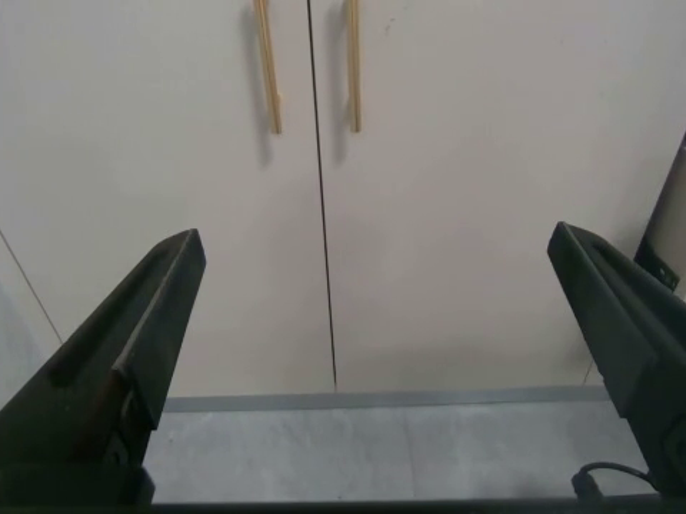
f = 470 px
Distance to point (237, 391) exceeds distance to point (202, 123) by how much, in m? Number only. 0.266
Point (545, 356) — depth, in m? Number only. 0.712
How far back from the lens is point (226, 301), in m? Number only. 0.634
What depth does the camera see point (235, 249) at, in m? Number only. 0.581
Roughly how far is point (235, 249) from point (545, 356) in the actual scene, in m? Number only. 0.491
